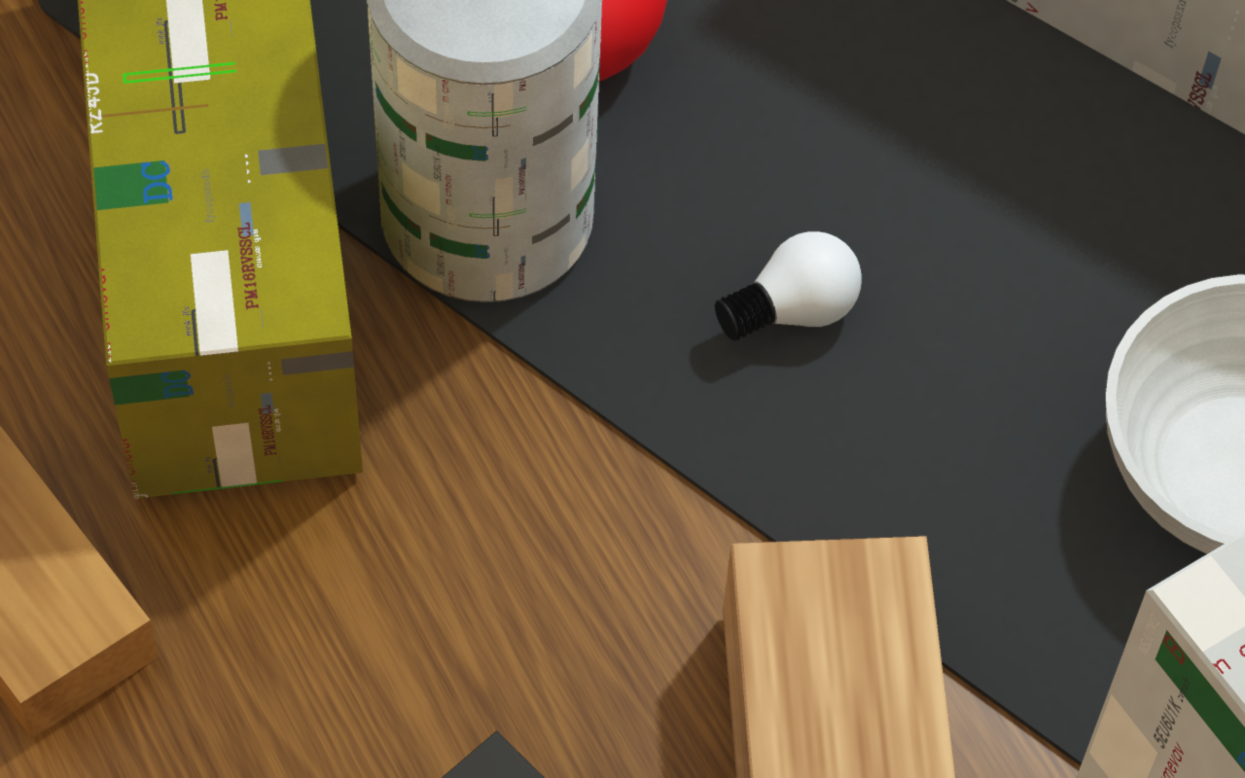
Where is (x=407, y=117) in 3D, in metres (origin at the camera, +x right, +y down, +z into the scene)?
(-0.061, -0.077, 0.914)

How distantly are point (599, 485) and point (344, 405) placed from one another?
86mm

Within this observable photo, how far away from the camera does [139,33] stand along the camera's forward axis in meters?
0.941

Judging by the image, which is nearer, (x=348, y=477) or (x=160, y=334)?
(x=160, y=334)

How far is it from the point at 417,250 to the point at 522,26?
0.105 meters

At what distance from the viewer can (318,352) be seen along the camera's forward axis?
35.23 inches

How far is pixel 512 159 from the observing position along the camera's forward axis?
920mm

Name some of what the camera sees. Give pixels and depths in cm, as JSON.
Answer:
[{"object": "can", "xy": [485, 139], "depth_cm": 91.0}]

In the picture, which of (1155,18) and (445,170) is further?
(1155,18)

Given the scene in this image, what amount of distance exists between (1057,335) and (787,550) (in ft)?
0.457

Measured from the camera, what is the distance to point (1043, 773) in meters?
0.918

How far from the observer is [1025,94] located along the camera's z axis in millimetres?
1035

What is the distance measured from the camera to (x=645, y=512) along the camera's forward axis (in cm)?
95.7

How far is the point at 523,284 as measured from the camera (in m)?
0.980

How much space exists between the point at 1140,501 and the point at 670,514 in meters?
0.138

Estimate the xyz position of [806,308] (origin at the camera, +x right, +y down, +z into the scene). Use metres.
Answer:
(0.055, -0.024, 0.969)

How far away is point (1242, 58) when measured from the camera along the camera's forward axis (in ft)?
3.289
